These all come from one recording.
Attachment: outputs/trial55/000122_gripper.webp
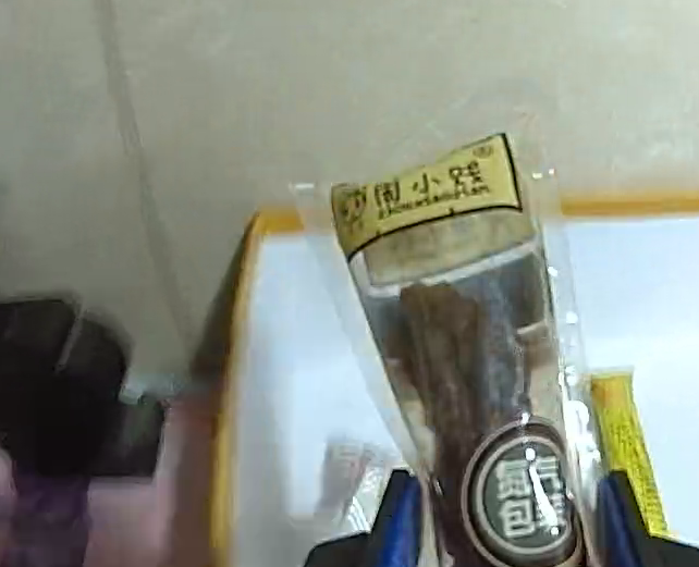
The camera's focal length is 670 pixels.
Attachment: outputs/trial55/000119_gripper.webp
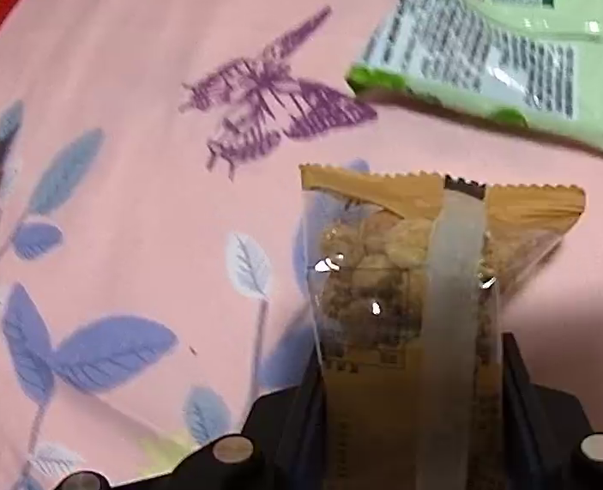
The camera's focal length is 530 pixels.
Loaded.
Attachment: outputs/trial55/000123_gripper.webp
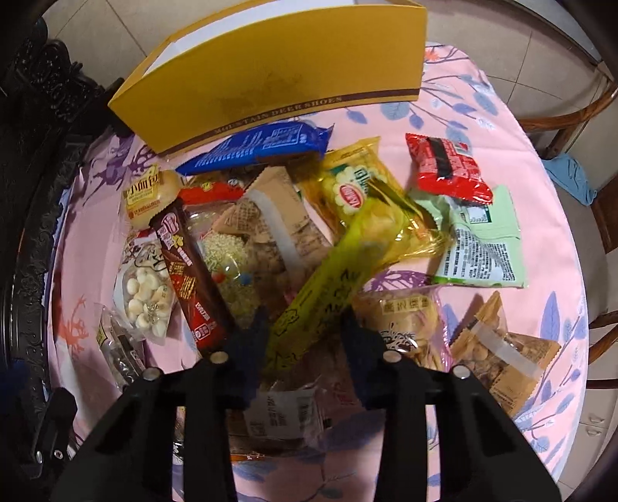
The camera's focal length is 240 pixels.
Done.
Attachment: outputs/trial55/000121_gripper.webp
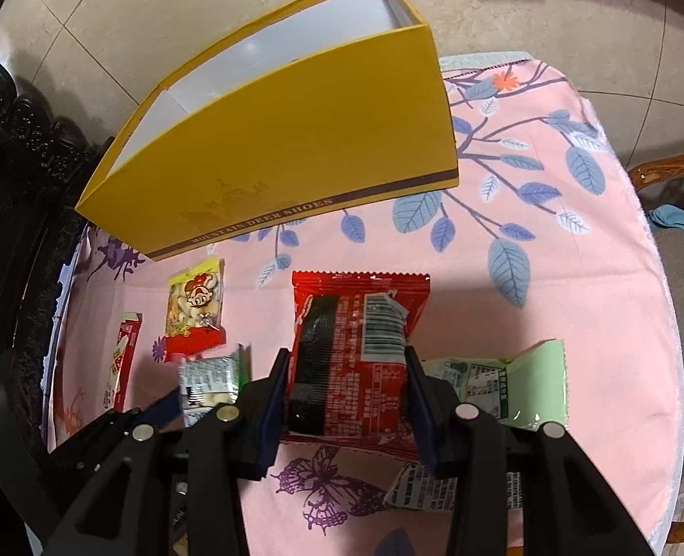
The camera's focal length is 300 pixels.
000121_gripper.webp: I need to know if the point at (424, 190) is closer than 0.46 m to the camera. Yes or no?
Yes
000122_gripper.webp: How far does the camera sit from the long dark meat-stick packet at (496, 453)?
0.11 m
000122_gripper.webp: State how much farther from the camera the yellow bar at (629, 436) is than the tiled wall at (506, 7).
0.06 m
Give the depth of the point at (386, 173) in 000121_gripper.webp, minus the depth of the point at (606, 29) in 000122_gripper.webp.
-0.10 m
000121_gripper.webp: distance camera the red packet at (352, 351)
0.11 m
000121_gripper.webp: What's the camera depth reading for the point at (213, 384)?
0.18 m
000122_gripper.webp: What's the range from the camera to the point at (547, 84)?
0.30 m
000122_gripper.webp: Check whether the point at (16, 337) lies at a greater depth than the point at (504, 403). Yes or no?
Yes
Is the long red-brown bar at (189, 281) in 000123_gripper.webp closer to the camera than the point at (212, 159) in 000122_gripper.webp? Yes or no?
Yes
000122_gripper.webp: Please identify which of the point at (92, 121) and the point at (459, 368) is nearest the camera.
The point at (459, 368)
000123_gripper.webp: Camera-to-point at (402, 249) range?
0.13 m
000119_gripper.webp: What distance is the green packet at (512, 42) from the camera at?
0.14 m
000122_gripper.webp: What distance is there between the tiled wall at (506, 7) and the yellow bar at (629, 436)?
0.24 m
